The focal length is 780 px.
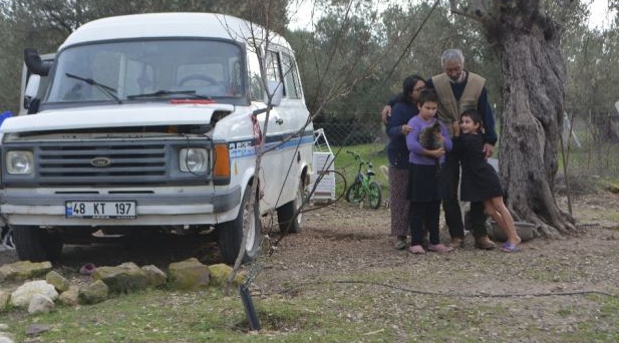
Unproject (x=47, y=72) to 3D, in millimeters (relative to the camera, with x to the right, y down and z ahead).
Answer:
(-2541, -959, 7547)

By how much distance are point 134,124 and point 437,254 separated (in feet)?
9.80

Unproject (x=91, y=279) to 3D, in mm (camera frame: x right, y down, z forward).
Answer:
(-1706, 845, 6094)

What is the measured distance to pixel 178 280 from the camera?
566 cm

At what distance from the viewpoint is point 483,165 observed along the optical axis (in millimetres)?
7067

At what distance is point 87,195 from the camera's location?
242 inches

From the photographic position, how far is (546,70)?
26.1ft

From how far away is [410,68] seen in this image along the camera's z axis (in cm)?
1880

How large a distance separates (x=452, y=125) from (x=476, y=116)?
273 millimetres

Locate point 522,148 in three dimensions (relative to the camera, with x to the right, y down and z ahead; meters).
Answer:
(2.12, -0.23, 7.75)

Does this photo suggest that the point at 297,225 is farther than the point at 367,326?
Yes

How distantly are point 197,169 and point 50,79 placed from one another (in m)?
2.06

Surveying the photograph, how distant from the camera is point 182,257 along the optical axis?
283 inches

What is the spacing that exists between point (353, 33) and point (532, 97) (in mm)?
2079

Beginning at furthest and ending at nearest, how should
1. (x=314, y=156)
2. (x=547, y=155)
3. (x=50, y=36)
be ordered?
(x=50, y=36) → (x=314, y=156) → (x=547, y=155)

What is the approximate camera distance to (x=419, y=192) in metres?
7.01

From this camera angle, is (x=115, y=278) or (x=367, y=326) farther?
(x=115, y=278)

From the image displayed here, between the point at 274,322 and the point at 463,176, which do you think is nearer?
the point at 274,322

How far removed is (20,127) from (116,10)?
37.3 feet

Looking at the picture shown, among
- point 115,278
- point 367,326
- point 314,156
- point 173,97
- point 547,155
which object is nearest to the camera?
point 367,326

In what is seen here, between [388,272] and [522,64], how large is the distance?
291 cm

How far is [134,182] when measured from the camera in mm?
6069

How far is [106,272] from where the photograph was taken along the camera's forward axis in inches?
222
